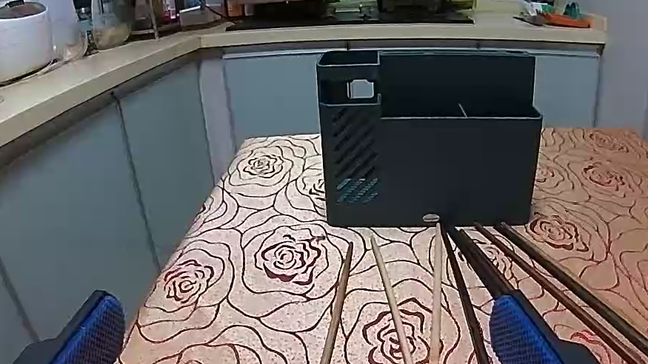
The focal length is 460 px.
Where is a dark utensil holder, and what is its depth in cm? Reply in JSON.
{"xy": [421, 132], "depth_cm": 39.9}
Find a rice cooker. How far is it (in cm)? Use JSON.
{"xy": [6, 41], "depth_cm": 89.1}
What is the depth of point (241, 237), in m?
0.452
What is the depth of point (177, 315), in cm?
34.3
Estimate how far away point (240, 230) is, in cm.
46.2
